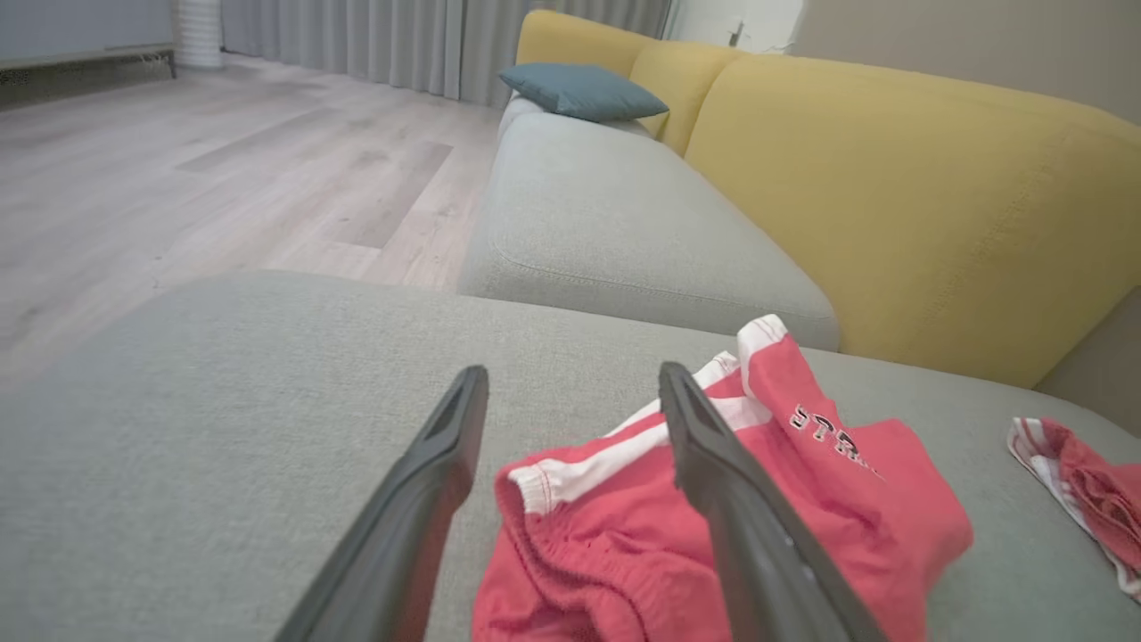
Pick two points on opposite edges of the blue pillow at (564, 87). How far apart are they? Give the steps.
Real size ≈ 64.6 cm
Endpoints: (500, 75), (668, 108)
Size in the image = √((668 - 500)² + (108 - 75)²) = 171 px
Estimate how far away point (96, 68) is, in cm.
202.5
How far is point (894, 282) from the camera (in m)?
0.614
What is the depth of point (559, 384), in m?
0.303
